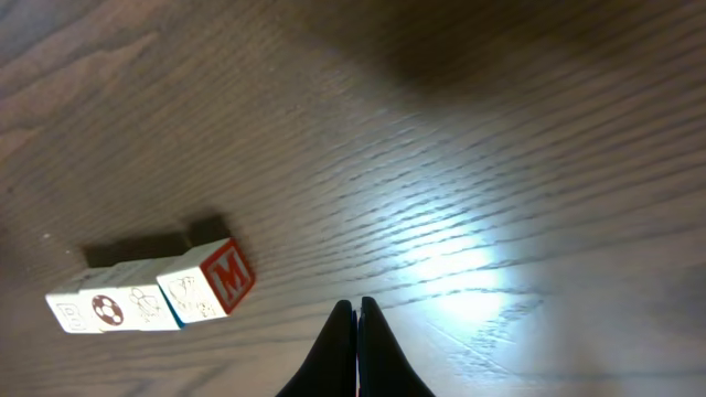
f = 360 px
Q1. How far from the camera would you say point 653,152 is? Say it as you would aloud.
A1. thirteen centimetres

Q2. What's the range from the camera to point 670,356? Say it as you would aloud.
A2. fifteen centimetres

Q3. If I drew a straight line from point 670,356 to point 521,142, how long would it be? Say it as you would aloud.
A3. twelve centimetres

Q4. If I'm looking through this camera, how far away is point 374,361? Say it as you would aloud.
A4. six centimetres

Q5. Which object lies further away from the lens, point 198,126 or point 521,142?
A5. point 198,126

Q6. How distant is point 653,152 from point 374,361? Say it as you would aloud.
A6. thirteen centimetres

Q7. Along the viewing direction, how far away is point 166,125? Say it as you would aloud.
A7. eighteen centimetres

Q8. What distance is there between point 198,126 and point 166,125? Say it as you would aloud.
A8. two centimetres

